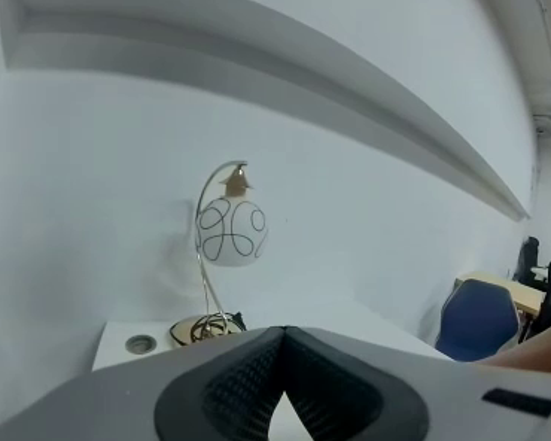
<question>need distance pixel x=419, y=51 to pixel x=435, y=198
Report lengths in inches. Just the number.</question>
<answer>28.9</answer>
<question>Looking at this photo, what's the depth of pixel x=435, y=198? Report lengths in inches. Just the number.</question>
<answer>39.8</answer>
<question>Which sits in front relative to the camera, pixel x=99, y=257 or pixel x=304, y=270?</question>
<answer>pixel x=99, y=257</answer>
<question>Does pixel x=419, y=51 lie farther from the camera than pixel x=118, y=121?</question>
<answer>Yes.</answer>
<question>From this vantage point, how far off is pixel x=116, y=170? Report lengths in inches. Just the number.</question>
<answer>16.9</answer>
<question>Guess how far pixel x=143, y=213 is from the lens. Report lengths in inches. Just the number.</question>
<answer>18.6</answer>
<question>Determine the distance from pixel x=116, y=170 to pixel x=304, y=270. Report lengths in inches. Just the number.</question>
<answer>23.0</answer>
